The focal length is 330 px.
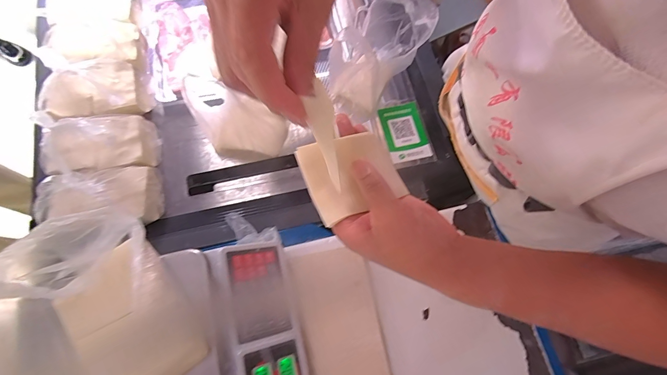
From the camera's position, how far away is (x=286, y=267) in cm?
51.9

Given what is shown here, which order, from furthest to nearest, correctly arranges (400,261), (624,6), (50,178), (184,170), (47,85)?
1. (184,170)
2. (47,85)
3. (50,178)
4. (400,261)
5. (624,6)

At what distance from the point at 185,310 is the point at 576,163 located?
0.421m

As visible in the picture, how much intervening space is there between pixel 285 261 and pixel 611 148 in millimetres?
419

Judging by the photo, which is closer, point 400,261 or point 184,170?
point 400,261

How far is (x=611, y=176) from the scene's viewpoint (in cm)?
23.7

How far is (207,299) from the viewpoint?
41.1cm

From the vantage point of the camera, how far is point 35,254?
0.941 ft

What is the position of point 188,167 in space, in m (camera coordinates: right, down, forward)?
(-0.374, -0.052, 0.864)

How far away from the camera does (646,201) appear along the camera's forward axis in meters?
0.238

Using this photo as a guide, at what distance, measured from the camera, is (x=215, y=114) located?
54.6cm

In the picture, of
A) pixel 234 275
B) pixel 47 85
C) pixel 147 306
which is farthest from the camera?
pixel 47 85

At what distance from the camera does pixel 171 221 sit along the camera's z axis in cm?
59.2

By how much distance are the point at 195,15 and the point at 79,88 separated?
2.303ft

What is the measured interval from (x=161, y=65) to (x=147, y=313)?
0.963 metres

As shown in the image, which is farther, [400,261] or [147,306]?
[147,306]

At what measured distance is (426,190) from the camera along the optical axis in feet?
2.022

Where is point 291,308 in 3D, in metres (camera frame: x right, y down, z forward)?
(-0.059, 0.172, 0.477)

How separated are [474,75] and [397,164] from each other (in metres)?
0.266

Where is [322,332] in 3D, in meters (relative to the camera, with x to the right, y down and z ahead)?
(-0.017, 0.213, 0.491)

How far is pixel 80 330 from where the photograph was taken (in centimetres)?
36.1

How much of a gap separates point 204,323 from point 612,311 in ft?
1.334
